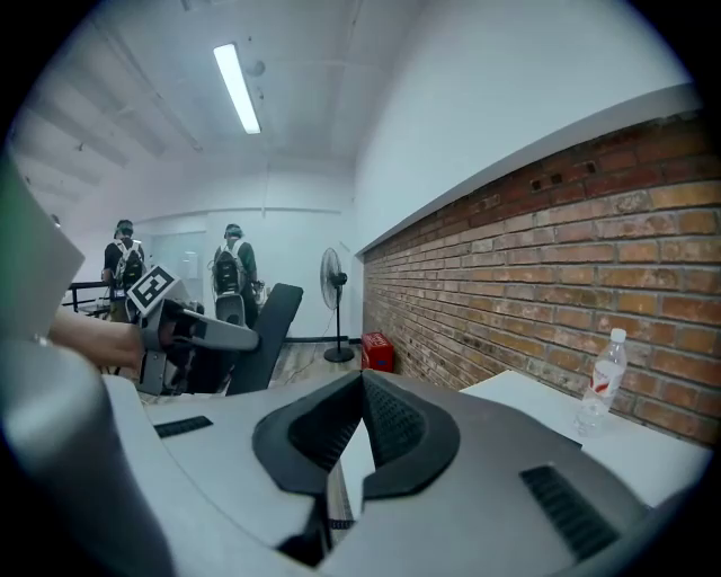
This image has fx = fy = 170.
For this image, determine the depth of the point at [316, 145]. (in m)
2.299m
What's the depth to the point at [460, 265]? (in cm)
75.0cm
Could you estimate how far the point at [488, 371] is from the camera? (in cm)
55.1cm
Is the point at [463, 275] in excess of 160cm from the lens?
nope
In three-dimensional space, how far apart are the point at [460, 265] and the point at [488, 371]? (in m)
0.487m
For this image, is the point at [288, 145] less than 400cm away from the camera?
yep
